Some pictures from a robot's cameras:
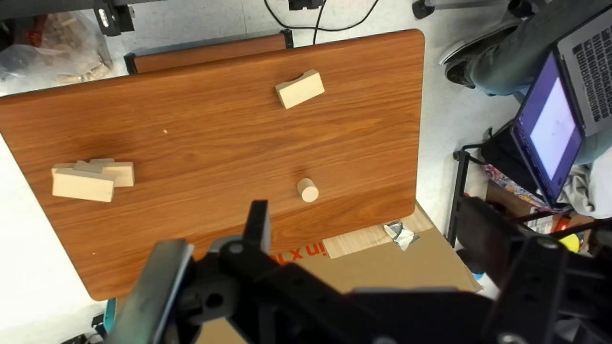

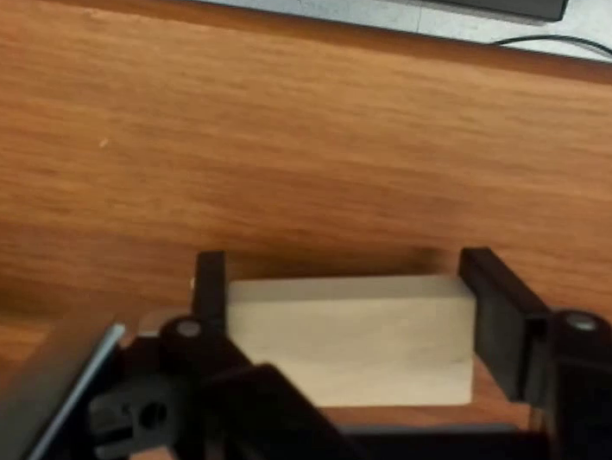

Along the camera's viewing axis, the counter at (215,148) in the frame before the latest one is 505mm out.
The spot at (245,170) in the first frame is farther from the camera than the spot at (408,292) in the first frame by 436mm.
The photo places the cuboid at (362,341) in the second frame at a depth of 157mm.
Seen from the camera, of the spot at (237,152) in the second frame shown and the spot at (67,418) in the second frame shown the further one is the spot at (237,152) in the second frame shown.
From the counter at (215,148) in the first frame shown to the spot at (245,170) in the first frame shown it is 56mm.
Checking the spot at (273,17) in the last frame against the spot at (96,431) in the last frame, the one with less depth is the spot at (96,431) in the last frame.
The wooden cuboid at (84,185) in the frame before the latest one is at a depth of 395mm.
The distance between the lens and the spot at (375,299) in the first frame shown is 93mm.
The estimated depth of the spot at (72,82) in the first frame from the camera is 1004mm.
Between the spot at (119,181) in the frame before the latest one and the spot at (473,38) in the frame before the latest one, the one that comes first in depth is the spot at (119,181) in the frame before the latest one.
